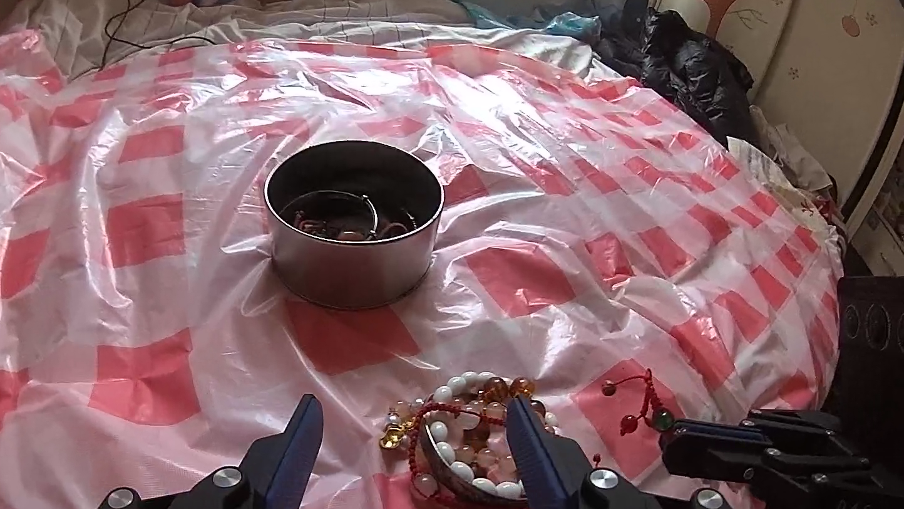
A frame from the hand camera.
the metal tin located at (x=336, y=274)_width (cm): 8.3
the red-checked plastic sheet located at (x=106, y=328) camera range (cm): 15.2
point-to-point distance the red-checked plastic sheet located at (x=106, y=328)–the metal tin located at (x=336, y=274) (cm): 12.7
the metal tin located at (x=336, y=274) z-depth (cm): 18.3
